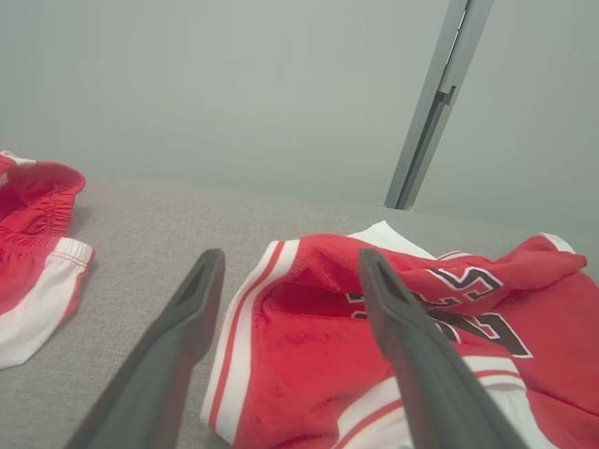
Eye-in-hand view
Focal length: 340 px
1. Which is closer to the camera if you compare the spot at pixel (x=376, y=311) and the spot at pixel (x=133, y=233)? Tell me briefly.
Pretty sure it's the spot at pixel (x=376, y=311).
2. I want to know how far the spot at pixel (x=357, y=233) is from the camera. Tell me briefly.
34.8 centimetres from the camera.
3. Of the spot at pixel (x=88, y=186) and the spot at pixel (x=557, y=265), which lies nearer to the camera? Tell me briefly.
The spot at pixel (x=557, y=265), I think.
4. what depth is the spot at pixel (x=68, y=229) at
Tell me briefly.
I'd say 27.2 centimetres.
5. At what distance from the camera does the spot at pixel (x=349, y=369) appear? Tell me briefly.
It's roughly 16.0 centimetres from the lens.
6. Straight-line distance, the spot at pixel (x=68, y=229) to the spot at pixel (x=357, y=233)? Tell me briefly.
About 25.9 centimetres.
